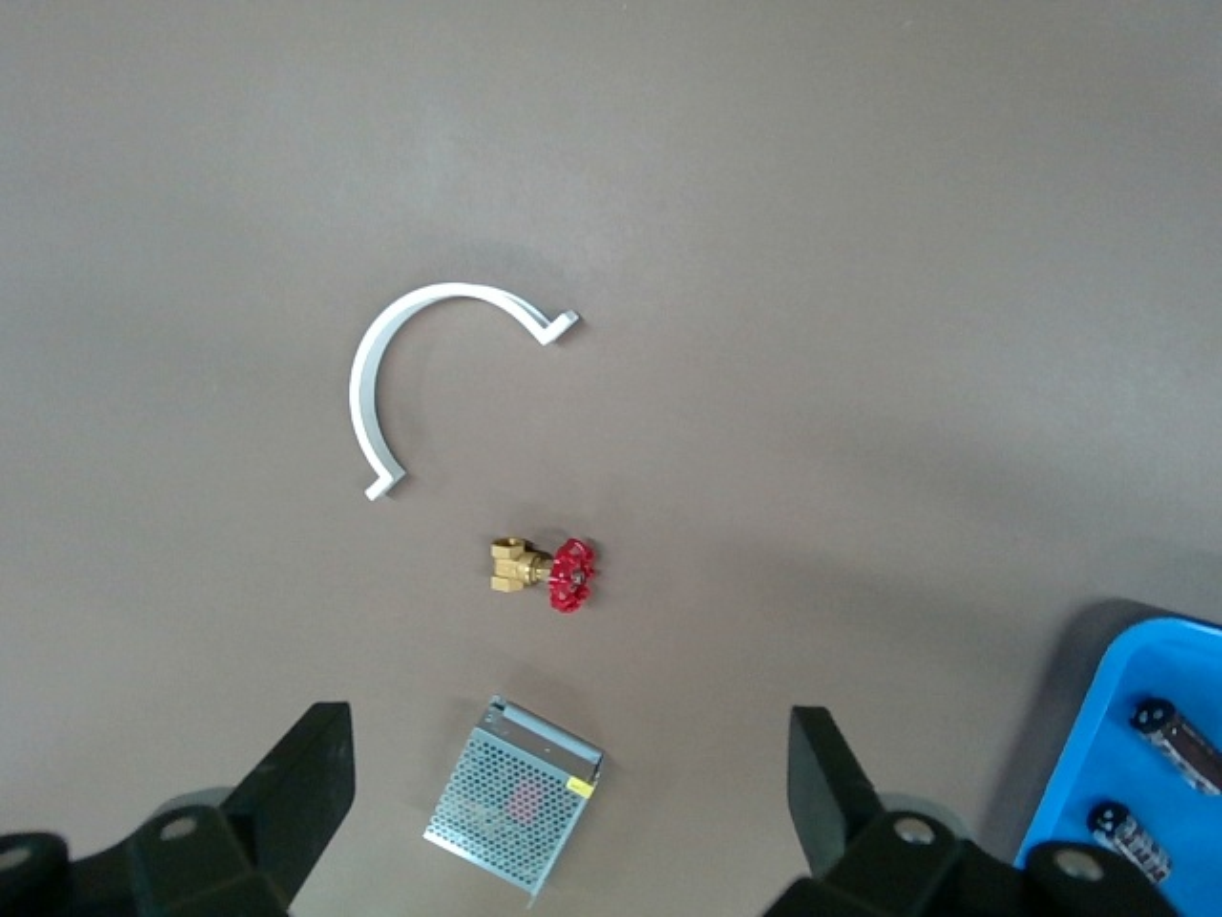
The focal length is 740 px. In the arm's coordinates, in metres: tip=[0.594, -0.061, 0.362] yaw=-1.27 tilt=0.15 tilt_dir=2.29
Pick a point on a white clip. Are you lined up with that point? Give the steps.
White clip: at (363, 386)
Spot straight below the gripper: (676, 476)
Error right in the image ≈ -0.220 m
Error up in the image ≈ 0.067 m
Image right, in the arm's axes = (cos(yaw), sin(yaw)) = (cos(-1.27), sin(-1.27)) = (0.296, -0.955)
Image up, in the arm's axes = (-sin(yaw), cos(yaw)) = (0.955, 0.296)
Move = error right × image right + error up × image up = -0.220 × (0.296, -0.955) + 0.067 × (0.955, 0.296) = (-0.001, 0.230) m
Target = tip + move = (0.594, -0.061) + (-0.001, 0.230) = (0.593, 0.169) m
Distance to move = √((-0.001)² + 0.230²) = 0.230 m
Lined up (within 0.02 m)? 0.230 ≥ 0.02, so no
